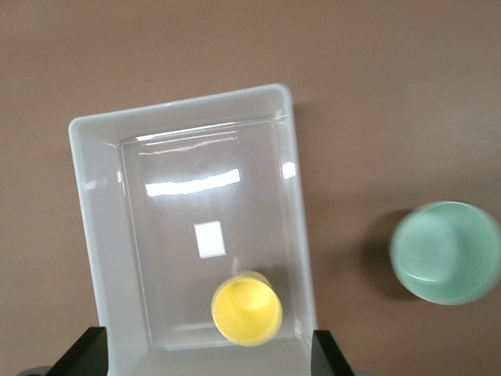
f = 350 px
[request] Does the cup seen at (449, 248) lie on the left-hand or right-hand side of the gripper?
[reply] Right, that's it.
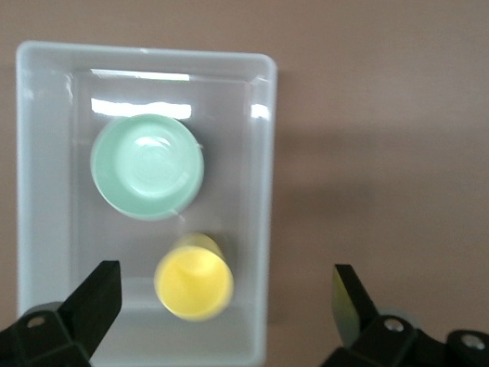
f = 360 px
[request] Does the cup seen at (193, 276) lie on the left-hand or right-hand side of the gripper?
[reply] Left, that's it.
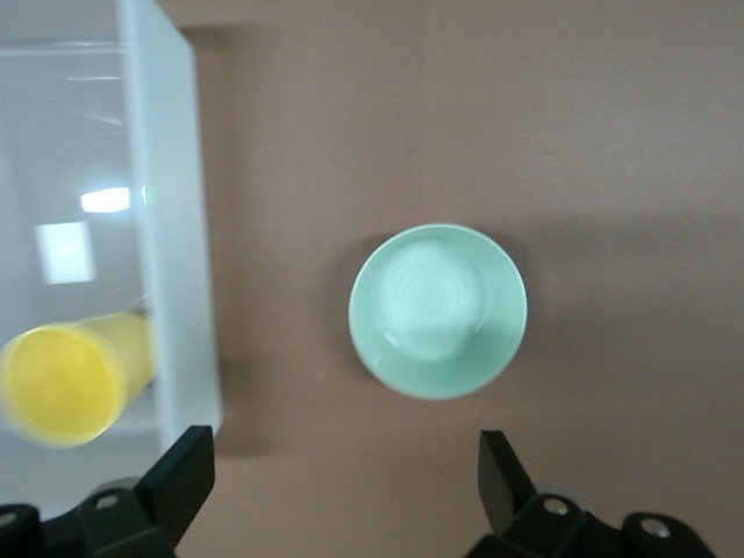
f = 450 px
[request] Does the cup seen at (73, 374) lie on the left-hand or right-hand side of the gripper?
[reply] Left, that's it.
